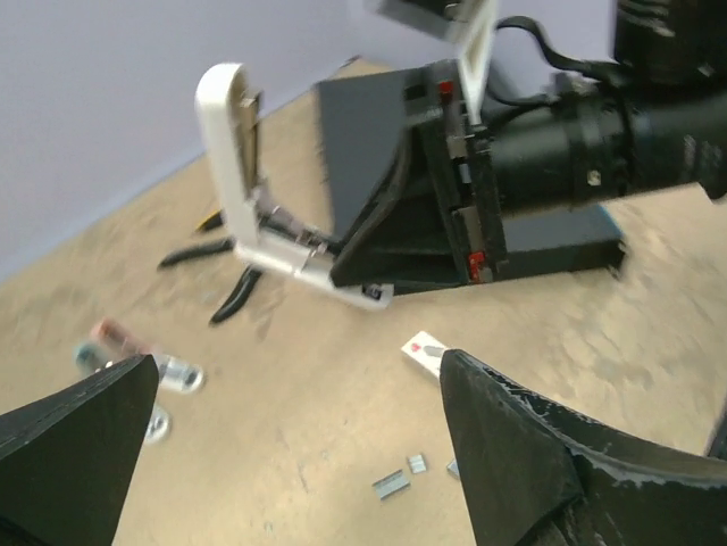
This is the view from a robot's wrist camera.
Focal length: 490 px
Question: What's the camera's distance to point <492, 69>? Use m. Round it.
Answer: 0.79

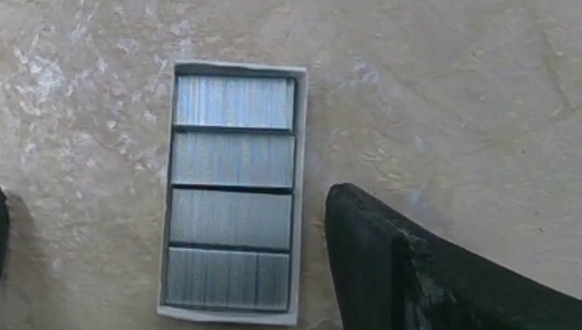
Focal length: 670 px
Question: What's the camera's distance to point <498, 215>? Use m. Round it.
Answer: 0.17

